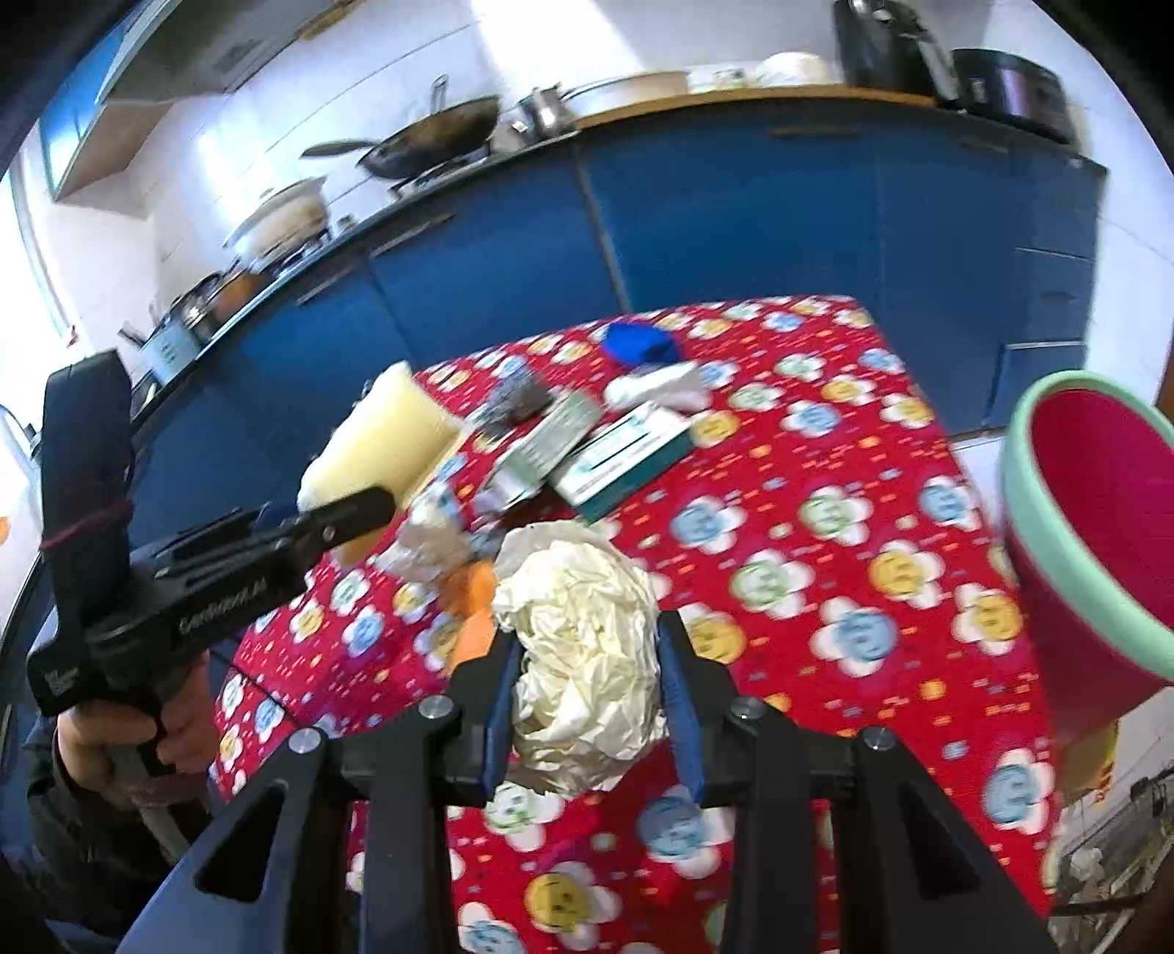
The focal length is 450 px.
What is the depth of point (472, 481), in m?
0.349
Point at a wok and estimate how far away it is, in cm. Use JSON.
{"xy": [438, 140], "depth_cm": 59.0}
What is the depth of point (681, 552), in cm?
23.9
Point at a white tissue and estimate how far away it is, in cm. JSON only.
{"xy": [580, 607], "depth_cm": 10.6}
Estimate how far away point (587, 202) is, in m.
0.559
